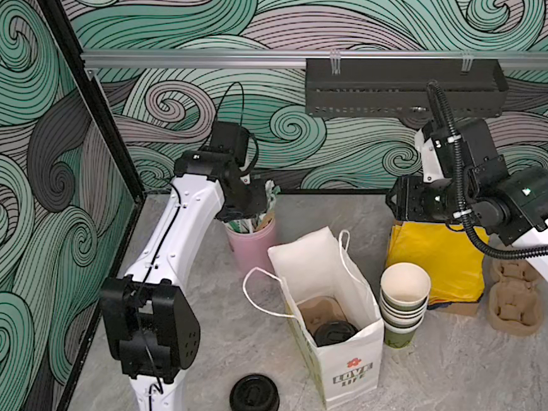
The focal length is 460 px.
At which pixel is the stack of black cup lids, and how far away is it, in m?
(255, 399), 0.834 m
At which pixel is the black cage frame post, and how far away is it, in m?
(132, 183), 1.219 m
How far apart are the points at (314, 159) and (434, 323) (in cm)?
51.2
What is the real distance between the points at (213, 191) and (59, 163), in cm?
50.2
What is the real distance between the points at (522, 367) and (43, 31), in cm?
114.9
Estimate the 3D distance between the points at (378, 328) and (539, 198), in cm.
31.4
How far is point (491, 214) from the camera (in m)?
0.495
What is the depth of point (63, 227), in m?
0.952
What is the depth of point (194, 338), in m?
0.588
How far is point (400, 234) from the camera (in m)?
1.084
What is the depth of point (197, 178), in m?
0.637
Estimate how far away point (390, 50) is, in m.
0.972
